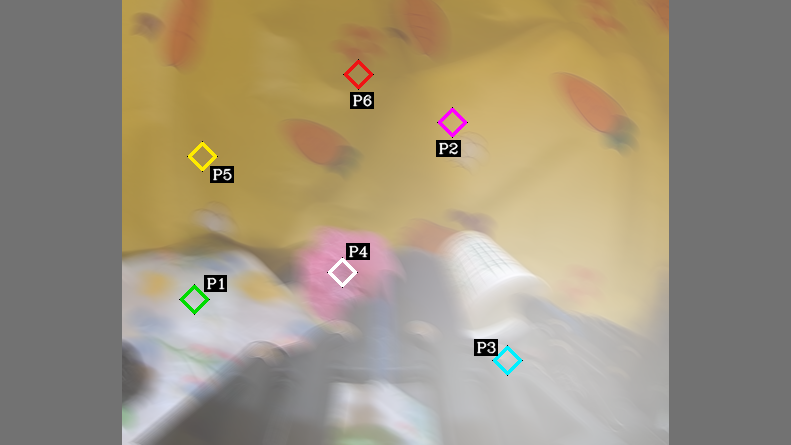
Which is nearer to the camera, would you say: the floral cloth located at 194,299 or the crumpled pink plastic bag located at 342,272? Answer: crumpled pink plastic bag
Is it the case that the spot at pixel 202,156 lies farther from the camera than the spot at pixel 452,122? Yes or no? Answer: No
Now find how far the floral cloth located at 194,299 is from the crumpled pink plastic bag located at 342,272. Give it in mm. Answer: 291
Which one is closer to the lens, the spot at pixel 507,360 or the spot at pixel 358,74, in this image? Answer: spot at pixel 507,360
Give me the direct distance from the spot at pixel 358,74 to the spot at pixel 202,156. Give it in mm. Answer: 332
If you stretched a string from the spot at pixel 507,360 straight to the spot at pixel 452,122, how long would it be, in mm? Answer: 487
